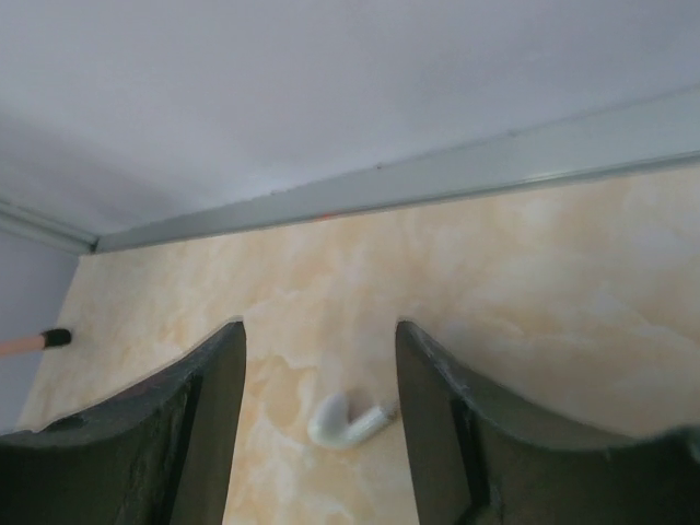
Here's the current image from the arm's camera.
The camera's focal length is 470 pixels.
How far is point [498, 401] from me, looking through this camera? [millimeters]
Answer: 86
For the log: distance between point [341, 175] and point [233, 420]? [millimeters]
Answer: 155
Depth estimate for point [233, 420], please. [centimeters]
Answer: 12.5
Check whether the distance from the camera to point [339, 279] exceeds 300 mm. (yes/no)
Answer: no
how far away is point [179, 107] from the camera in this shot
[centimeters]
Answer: 23.5
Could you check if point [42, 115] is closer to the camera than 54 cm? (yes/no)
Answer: yes
